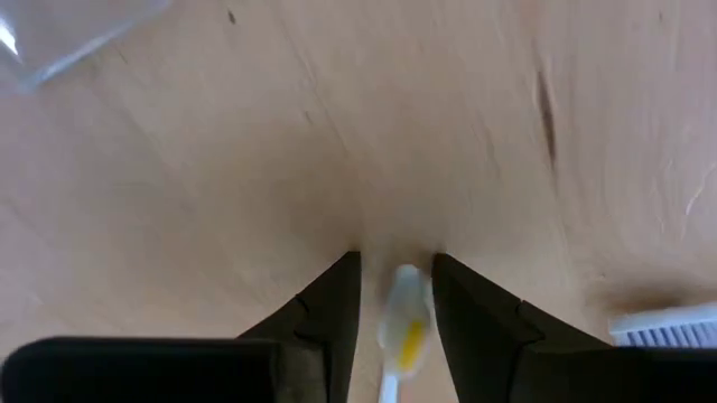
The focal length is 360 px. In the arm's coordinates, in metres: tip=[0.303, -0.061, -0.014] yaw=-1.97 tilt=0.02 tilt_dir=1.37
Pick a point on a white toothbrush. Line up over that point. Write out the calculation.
White toothbrush: pixel (404, 319)
Spot straight below the gripper: (395, 268)
Offset right in the picture ≈ 0.003 m
Offset up in the picture ≈ -0.018 m
Picture right, in the arm's axes = (cos(yaw), sin(yaw)) = (cos(-1.97), sin(-1.97)) = (-0.389, -0.921)
Picture up, in the arm's axes = (-sin(yaw), cos(yaw)) = (0.921, -0.389)
Move = offset right × picture right + offset up × picture up = 0.003 × (-0.389, -0.921) + (-0.018) × (0.921, -0.389) = (-0.018, 0.004) m
Goal = tip + move = (0.303, -0.061) + (-0.018, 0.004) = (0.285, -0.057) m
Distance to move = √((-0.018)² + 0.004²) = 0.018 m
Lined up before moving (within 0.02 m)? 0.018 < 0.02, so yes
